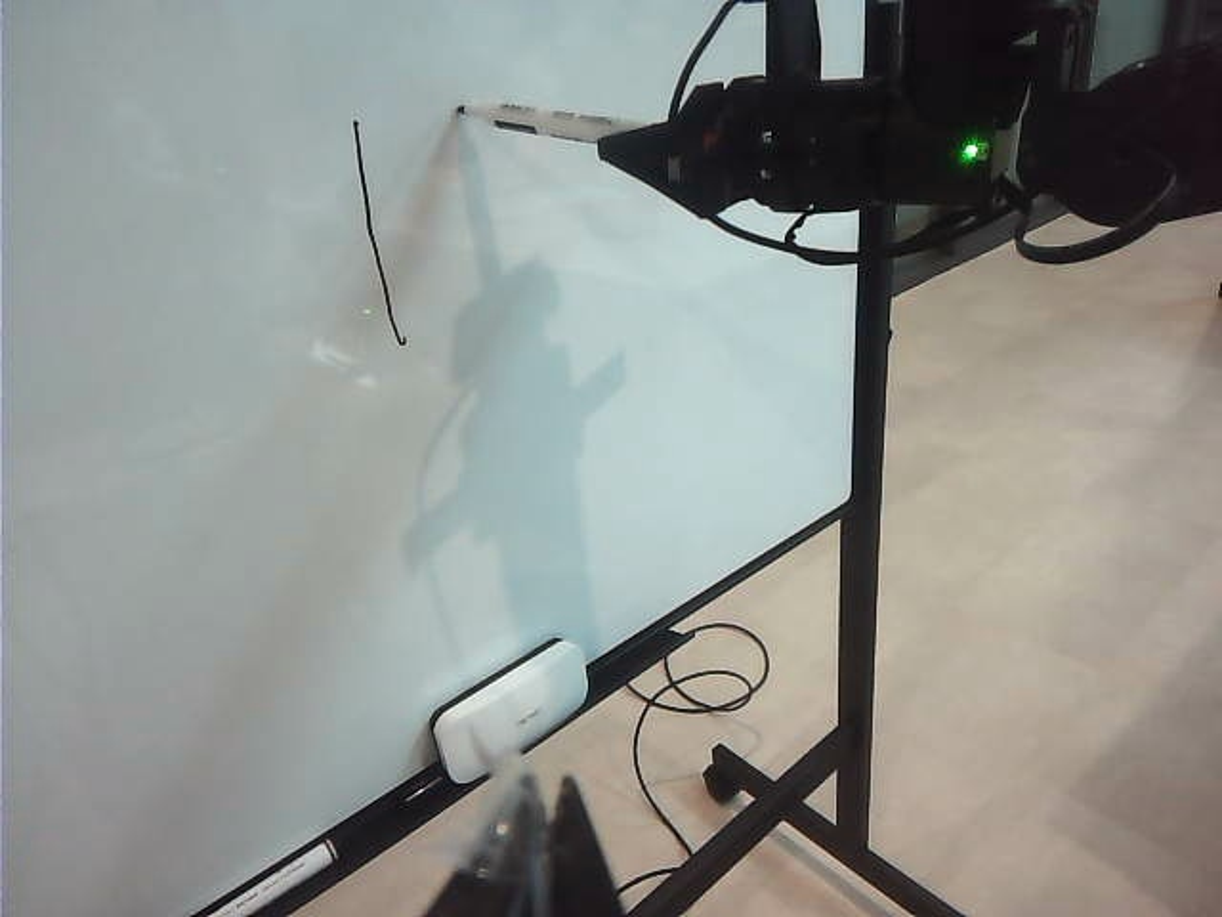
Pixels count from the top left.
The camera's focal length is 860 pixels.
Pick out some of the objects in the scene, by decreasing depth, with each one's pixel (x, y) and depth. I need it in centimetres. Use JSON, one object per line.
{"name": "black cable", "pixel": [673, 682], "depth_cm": 170.8}
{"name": "white whiteboard eraser", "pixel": [527, 700], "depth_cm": 66.3}
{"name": "whiteboard", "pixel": [333, 400], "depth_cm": 52.2}

